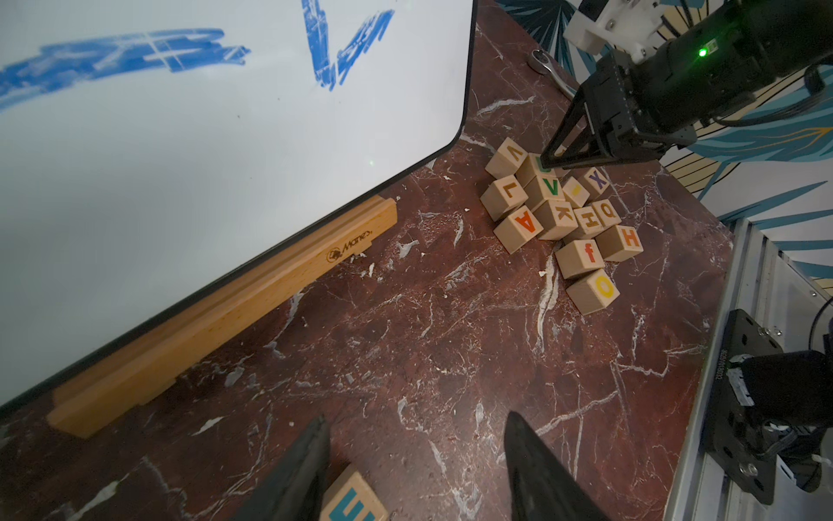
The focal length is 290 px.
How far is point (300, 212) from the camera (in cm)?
18.1
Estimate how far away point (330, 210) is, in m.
0.197
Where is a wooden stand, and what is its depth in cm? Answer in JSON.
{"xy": [134, 375], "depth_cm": 13.1}
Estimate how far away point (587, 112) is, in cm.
24.6
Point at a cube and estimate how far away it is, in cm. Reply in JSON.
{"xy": [594, 291], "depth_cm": 28.3}
